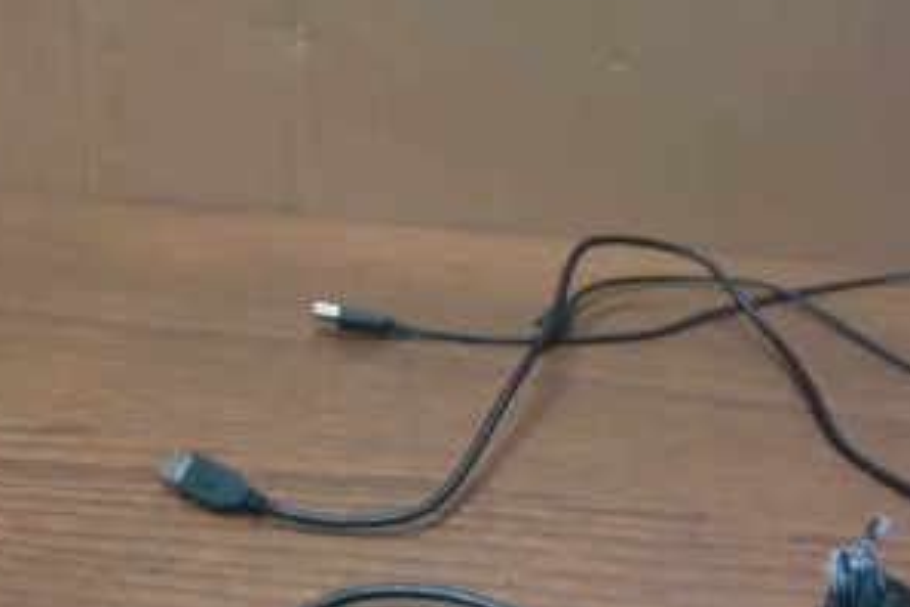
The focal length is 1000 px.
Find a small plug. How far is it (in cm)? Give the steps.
Location: (194, 473)
Edge pixels: (166, 462), (262, 510)
Size in the image = √((262 − 166)² + (510 − 462)²) = 107 px
True size ≈ 4.4 cm
Distance from the camera = focal length × true size / size in the image = 1000 × 4.4 / 107 = 41.1 cm
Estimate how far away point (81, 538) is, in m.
0.376
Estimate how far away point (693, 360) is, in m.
0.491
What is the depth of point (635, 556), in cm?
36.7
